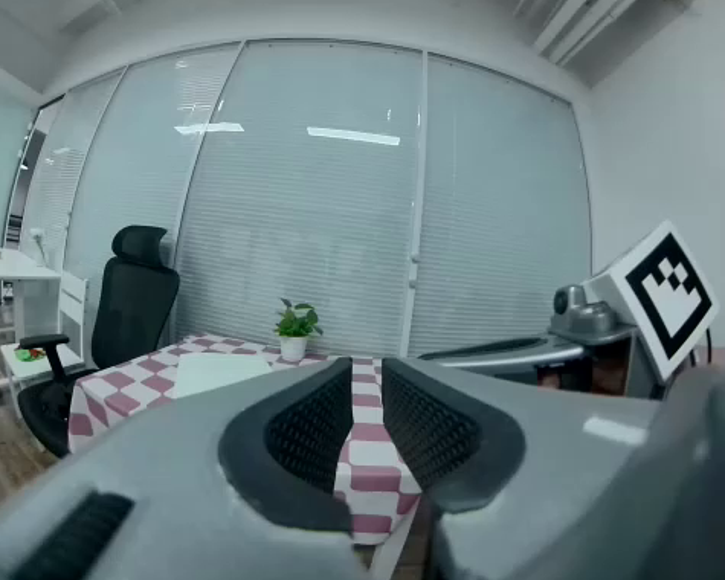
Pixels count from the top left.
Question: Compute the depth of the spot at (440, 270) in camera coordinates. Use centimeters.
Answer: It's about 96.7 cm away.

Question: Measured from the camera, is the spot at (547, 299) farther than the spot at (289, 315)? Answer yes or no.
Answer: Yes

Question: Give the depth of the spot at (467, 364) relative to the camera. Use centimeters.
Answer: It's roughly 12.6 cm from the lens.

